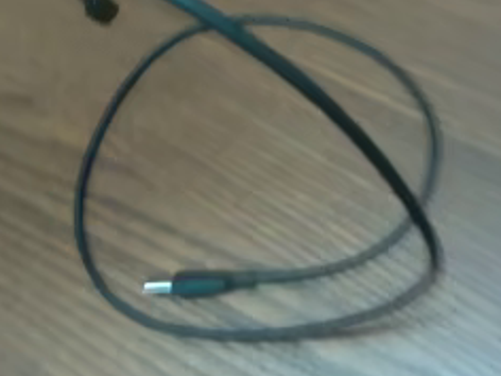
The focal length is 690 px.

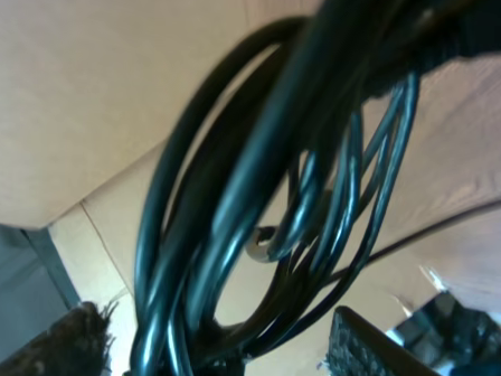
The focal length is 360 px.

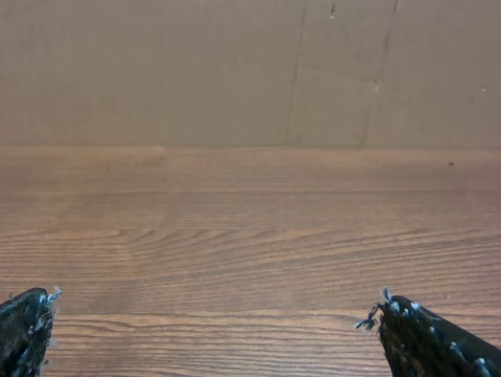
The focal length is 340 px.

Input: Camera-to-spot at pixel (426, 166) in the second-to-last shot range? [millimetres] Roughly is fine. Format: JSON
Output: {"value_mm": 612}
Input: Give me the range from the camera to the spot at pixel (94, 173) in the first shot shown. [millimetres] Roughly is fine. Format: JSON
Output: {"value_mm": 349}
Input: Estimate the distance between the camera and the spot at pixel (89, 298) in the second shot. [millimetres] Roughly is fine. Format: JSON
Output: {"value_mm": 1029}
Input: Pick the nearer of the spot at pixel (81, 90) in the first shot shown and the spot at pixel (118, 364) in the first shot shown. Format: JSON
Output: {"value": "spot at pixel (118, 364) in the first shot shown"}
